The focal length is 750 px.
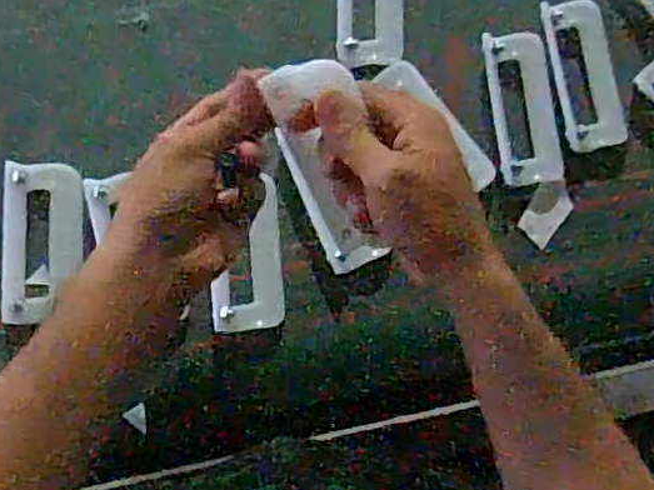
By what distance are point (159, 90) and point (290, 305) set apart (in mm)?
211

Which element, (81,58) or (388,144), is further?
(81,58)

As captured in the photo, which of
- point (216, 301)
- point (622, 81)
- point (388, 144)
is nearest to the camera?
point (388, 144)

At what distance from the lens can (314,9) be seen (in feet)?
2.050

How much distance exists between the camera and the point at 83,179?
0.574m

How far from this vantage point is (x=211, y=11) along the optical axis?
2.085ft

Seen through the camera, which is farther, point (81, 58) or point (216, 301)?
point (81, 58)

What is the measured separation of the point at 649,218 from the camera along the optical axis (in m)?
0.615

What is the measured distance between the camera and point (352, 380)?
555mm

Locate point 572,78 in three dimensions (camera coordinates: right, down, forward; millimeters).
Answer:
(194, -131, 619)

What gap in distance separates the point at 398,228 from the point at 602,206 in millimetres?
241

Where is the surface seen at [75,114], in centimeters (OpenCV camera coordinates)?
(-20.3, -10.4, 60.9)

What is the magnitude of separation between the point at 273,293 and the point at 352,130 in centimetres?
19.2

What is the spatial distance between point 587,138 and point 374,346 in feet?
0.784

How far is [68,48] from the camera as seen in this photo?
0.625 meters

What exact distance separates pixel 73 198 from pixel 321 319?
8.40 inches

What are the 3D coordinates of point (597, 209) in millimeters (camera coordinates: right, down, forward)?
(214, -27, 609)

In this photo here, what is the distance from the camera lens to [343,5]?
2.031 ft

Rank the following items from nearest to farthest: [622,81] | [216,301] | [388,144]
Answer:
[388,144] < [216,301] < [622,81]

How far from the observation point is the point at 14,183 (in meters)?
0.569

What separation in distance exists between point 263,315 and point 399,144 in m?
0.205

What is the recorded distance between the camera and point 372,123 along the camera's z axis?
424 mm
